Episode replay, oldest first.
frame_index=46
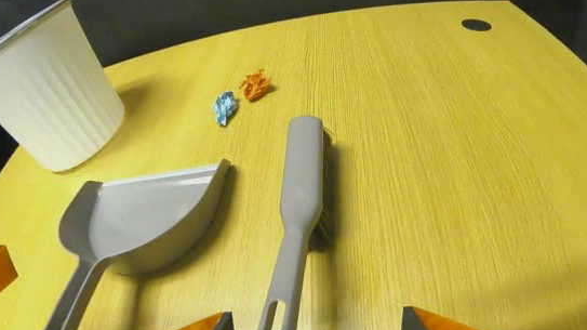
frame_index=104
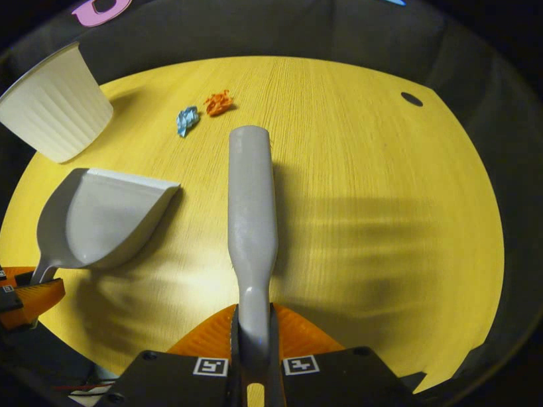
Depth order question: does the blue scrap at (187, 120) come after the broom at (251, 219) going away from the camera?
Yep.

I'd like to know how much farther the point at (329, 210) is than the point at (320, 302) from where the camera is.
4.8 cm.

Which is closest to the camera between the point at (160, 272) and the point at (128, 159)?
The point at (160, 272).

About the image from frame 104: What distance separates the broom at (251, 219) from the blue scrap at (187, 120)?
26.7 cm.

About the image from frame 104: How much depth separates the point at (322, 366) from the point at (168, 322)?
11.8 cm.

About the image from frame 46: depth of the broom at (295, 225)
25.8 cm.

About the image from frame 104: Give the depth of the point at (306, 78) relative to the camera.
38.6 cm.

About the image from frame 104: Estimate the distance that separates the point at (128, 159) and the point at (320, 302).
36.3 cm.

